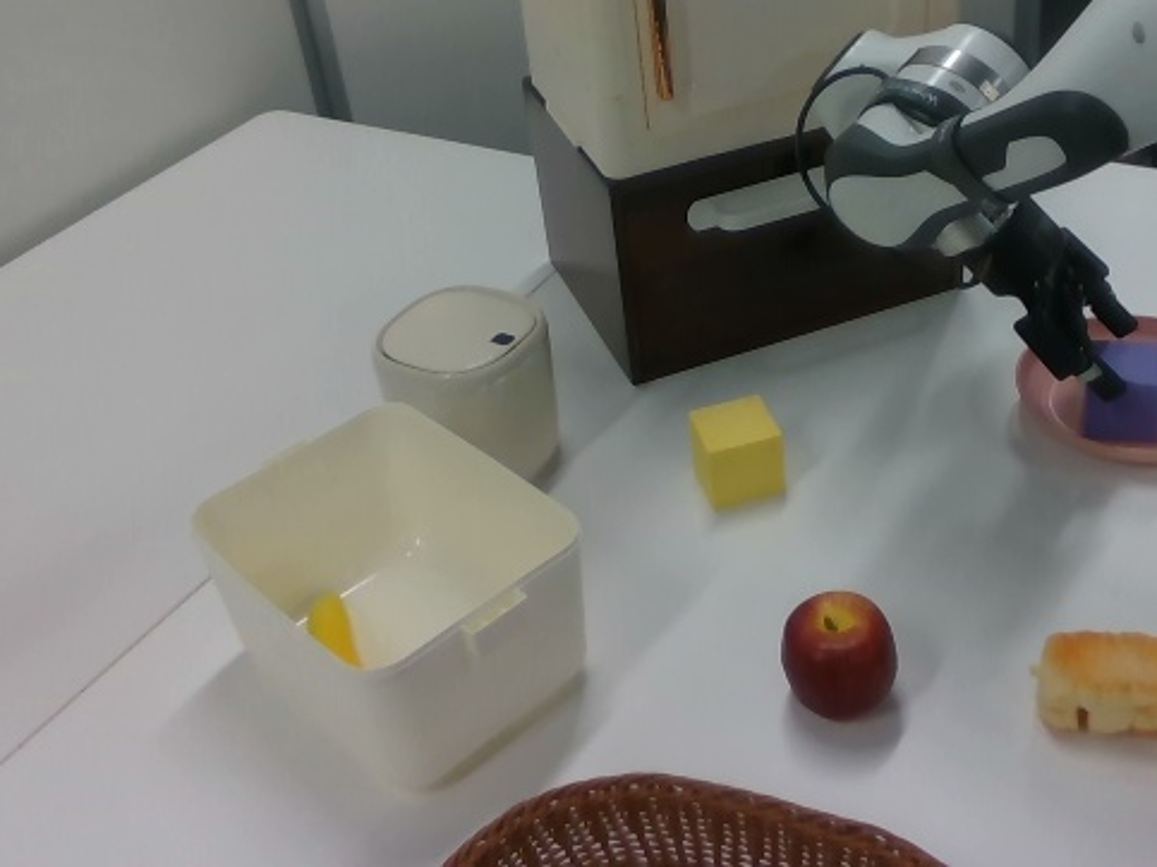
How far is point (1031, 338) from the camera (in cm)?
113.2
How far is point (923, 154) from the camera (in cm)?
95.3
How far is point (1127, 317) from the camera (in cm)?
122.2
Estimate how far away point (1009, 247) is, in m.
1.14
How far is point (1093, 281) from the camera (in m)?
1.20
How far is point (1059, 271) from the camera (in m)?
1.18
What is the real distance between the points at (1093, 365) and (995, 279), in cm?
10.2
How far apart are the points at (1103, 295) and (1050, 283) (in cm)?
8.5
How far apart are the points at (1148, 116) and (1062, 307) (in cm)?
32.4
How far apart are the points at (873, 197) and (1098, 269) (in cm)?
31.9
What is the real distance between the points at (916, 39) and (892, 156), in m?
0.14
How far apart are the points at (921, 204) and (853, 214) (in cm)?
5.6
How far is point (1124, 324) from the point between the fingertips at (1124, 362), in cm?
4.4
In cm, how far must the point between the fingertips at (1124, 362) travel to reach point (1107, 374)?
5.5
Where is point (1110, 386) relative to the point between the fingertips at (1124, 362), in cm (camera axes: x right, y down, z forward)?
-2.6, 1.6, -5.0
